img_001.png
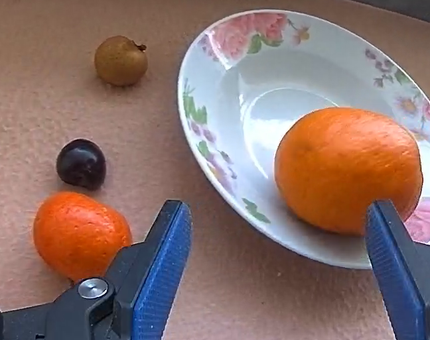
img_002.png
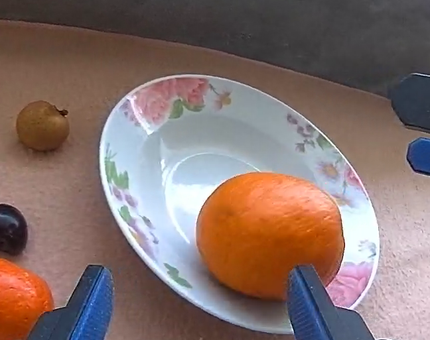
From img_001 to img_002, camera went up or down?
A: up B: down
A: up
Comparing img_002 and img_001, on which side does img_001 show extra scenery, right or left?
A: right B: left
B: left
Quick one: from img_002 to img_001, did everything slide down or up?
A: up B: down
A: up
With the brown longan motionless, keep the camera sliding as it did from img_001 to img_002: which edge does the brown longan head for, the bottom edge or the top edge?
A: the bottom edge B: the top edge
A: the bottom edge
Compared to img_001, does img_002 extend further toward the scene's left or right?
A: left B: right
B: right
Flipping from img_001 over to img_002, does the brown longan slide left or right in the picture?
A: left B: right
A: left
